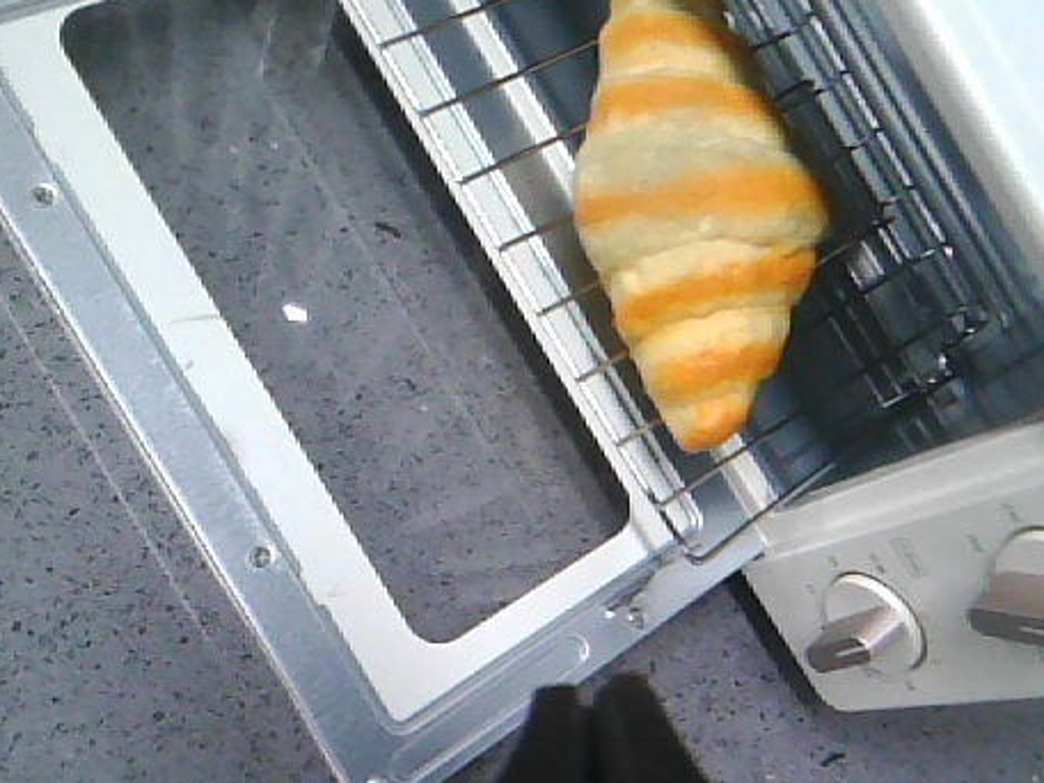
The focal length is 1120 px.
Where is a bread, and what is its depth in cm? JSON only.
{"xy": [697, 204], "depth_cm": 31.3}
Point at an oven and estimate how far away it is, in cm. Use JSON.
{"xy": [1022, 468], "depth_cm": 28.7}
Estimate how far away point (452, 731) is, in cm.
32.6
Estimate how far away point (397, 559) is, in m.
0.364
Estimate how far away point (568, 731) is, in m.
0.100
